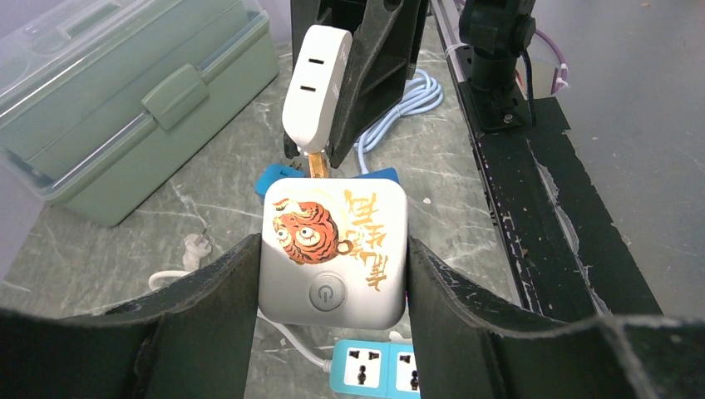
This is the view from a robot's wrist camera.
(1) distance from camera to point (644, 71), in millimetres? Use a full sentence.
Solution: From where the picture was taken, point (644, 71) is about 516 mm away.
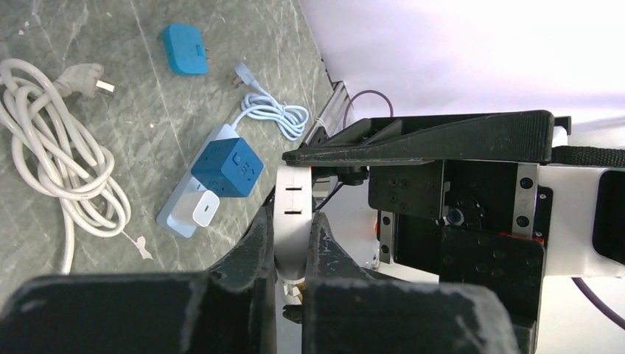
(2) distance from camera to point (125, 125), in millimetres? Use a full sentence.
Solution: From where the picture was taken, point (125, 125) is about 375 mm away.
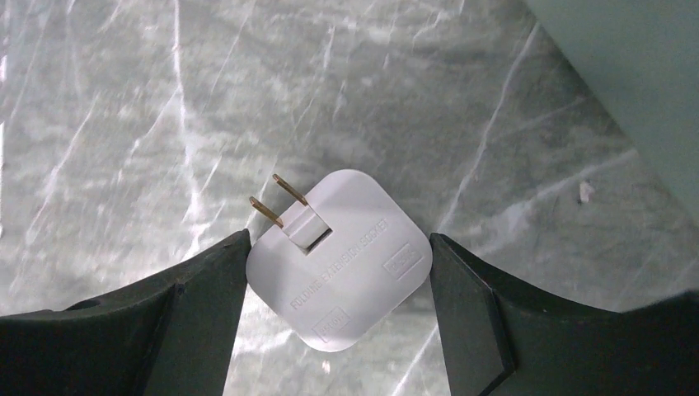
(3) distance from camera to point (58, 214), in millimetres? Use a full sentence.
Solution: From where the picture was taken, point (58, 214) is about 162 mm away.
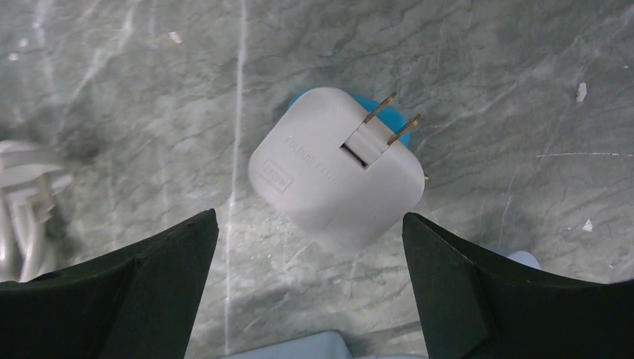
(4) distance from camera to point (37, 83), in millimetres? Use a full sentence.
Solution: From where the picture was taken, point (37, 83) is about 174 mm away.
